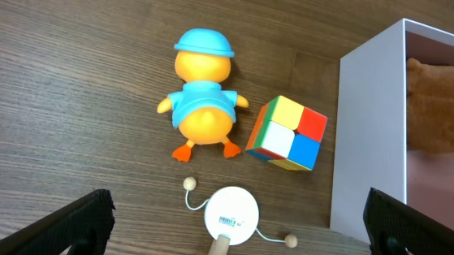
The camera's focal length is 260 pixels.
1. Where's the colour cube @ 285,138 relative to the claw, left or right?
Right
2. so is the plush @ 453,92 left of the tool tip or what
Nope
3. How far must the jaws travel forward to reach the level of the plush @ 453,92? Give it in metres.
~0.163 m
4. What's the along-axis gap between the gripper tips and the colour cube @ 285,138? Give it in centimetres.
~11.7 cm
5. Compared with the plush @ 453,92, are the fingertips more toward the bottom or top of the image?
Bottom
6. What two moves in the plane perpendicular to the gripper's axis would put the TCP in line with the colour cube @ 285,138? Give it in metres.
Right: 0.039 m and down: 0.047 m
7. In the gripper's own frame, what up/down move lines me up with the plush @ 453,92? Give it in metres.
Down: 0.024 m
